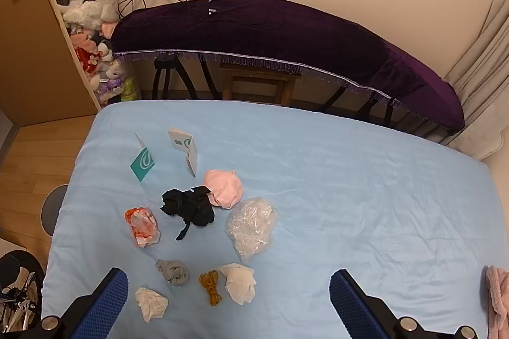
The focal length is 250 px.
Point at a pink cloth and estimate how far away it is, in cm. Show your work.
Location: (225, 186)
Edges: (222, 207), (223, 171)
Size in the image = sqrt((223 - 222)^2 + (207 - 171)^2) = 36 px
Real size ≈ 8.0 cm
Depth = focal length * real size / size in the image = 250 * 8.0 / 36 = 55.6 cm
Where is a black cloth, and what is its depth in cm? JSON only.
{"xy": [192, 204], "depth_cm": 49.4}
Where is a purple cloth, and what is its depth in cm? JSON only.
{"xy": [272, 33], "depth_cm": 66.9}
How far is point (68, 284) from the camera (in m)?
0.50
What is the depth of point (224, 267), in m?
0.52
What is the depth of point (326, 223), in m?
0.57
